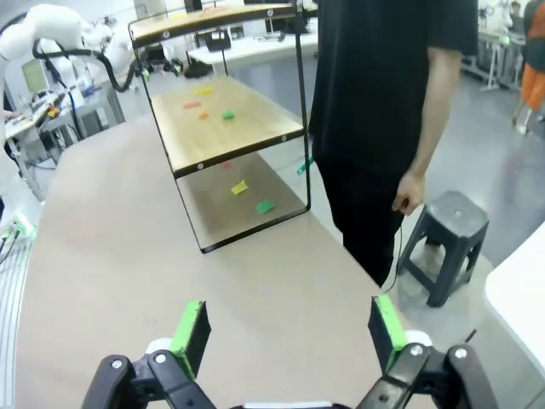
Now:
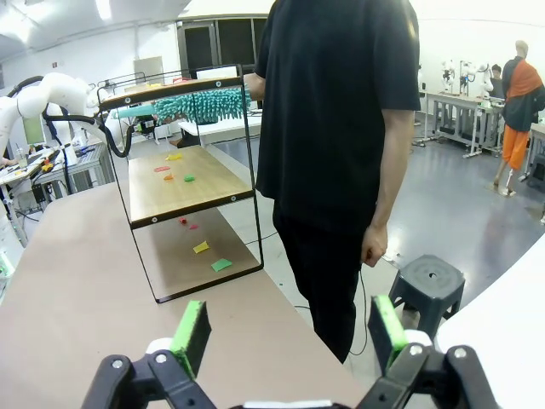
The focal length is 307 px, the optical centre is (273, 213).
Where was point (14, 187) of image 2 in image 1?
[20, 139]
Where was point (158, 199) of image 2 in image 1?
[200, 142]
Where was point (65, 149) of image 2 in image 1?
[70, 92]
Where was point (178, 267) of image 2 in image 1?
[218, 211]
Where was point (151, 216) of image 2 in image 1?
[196, 163]
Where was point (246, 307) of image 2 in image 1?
[300, 253]
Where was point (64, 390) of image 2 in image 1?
hidden
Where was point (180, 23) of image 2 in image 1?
out of view
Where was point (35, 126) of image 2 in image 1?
[36, 72]
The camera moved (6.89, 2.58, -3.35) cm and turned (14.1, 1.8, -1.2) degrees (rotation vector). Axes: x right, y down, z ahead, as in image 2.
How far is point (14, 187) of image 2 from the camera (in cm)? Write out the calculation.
Same point in image 1: (20, 139)
Lens distortion: too large to triangulate
Depth by eye ≈ 195.7 cm
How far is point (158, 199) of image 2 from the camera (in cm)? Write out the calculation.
Same point in image 1: (200, 142)
Lens distortion: too large to triangulate
Depth by eye ≈ 49.6 cm
